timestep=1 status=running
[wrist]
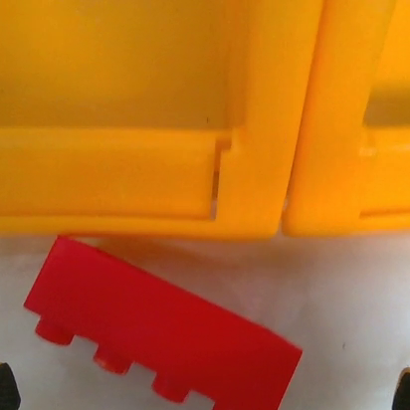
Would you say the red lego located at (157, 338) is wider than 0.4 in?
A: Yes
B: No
A
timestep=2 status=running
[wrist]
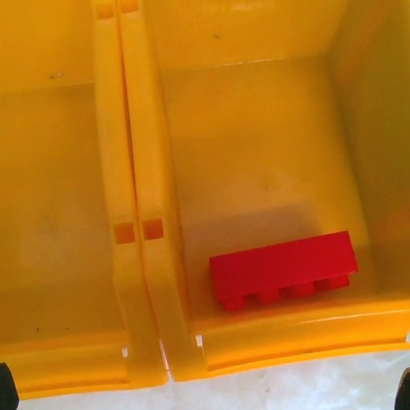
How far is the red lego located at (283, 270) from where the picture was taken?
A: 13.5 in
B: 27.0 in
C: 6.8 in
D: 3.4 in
C
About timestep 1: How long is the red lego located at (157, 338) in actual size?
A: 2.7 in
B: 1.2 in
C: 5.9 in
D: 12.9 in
A
